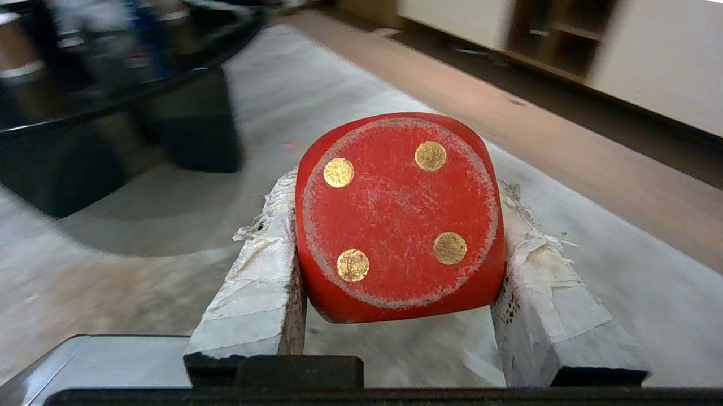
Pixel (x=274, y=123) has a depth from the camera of 1.33 m.
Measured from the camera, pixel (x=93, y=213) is 1.05 m away.
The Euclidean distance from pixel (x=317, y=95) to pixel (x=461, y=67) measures 0.65 m.
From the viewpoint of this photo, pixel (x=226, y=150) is 1.08 m away.
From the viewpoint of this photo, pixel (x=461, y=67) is 1.58 m away.
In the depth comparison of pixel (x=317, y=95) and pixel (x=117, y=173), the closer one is pixel (x=117, y=173).
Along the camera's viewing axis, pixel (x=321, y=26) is 1.99 m out.
